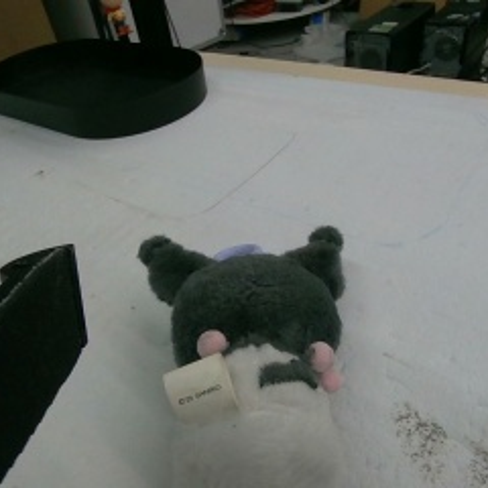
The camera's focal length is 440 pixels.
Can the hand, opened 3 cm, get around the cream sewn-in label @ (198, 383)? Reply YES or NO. YES
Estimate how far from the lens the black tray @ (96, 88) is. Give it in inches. 19
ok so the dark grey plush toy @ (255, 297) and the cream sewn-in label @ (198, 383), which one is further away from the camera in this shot dark grey plush toy
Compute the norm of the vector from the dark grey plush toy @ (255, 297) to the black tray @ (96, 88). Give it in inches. 17
